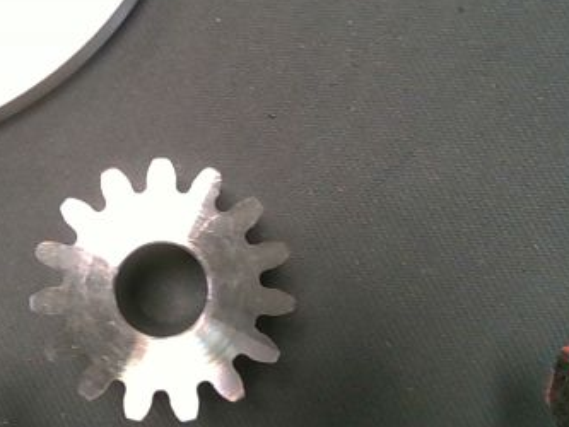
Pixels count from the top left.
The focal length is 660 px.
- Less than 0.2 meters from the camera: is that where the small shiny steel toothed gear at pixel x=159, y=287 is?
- yes
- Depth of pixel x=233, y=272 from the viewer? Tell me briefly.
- That's 0.104 meters.
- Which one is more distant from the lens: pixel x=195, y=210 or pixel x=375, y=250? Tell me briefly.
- That's pixel x=375, y=250.
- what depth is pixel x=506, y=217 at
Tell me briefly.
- The camera is 0.134 meters from pixel x=506, y=217.
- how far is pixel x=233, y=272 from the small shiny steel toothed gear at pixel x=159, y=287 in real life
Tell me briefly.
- My estimate is 0.025 meters.
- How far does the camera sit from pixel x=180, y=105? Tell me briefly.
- About 0.128 meters.
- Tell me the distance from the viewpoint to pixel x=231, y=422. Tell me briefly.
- 0.123 meters.
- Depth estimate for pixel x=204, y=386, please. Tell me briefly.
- Depth: 0.123 meters.
